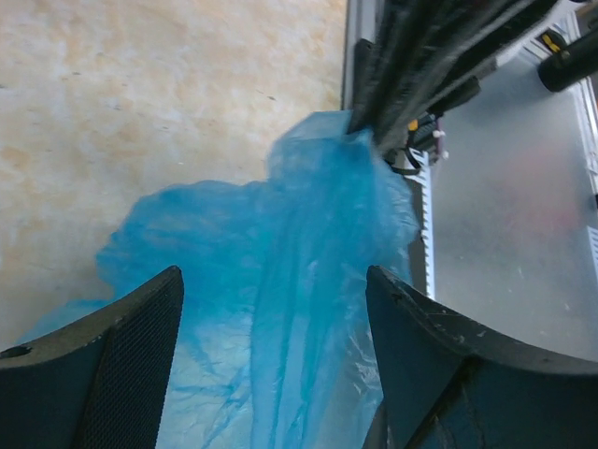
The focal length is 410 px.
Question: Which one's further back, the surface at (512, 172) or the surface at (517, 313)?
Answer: The surface at (512, 172)

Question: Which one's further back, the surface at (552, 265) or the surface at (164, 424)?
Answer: The surface at (552, 265)

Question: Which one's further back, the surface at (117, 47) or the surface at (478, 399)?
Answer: The surface at (117, 47)

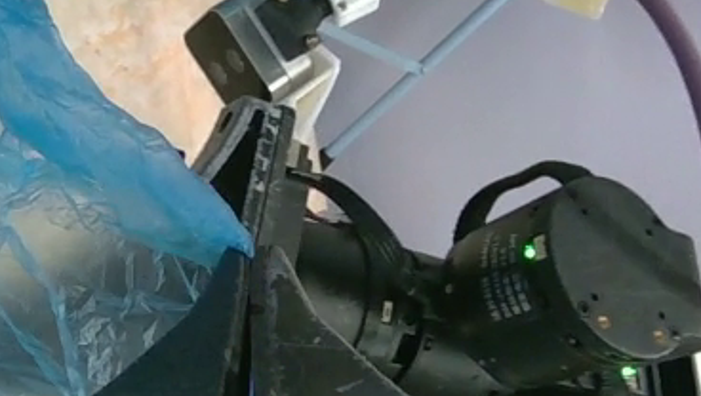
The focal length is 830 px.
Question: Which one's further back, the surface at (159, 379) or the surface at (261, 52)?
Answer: The surface at (261, 52)

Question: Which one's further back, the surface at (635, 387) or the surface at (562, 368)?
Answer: The surface at (635, 387)

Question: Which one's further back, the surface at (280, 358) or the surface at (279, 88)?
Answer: The surface at (279, 88)

